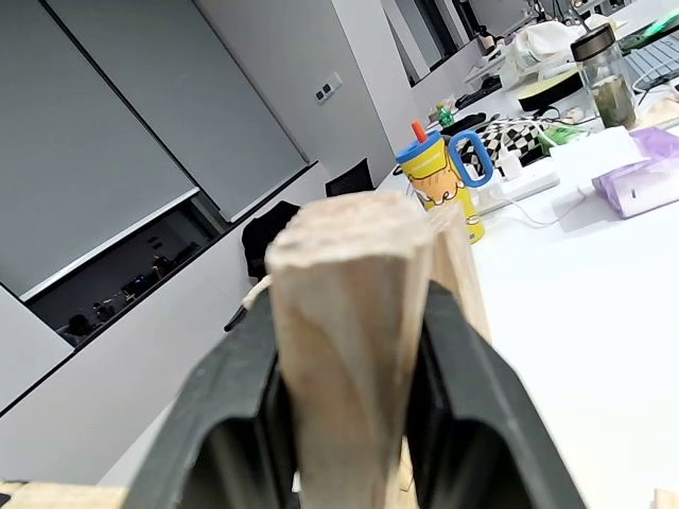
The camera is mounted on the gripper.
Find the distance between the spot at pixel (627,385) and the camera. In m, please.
From where the picture was taken, the spot at pixel (627,385) is about 0.258 m away.
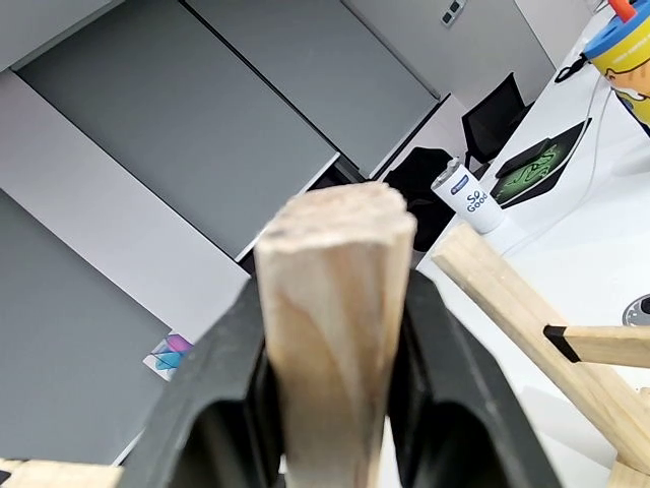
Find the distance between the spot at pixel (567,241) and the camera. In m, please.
From where the picture was taken, the spot at pixel (567,241) is about 0.486 m away.
